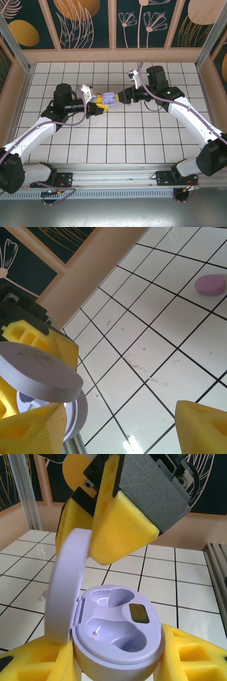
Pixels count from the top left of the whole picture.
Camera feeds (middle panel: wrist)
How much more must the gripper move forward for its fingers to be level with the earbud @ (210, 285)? ~32.5 centimeters
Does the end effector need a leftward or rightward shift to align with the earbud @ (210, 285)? right
